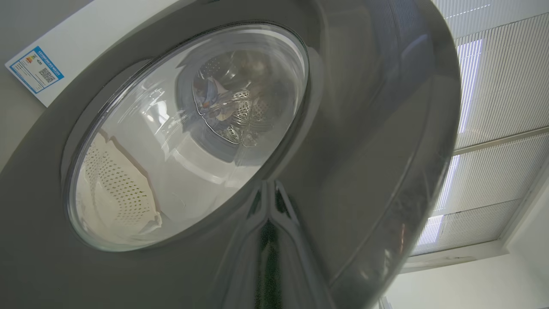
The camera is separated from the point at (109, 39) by 35.4 cm.
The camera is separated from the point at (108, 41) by 35.7 cm.
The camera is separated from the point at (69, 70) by 39.3 cm.
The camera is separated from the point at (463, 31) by 108.8 cm.
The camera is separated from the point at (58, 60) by 38.1 cm.
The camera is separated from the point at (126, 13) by 33.0 cm.
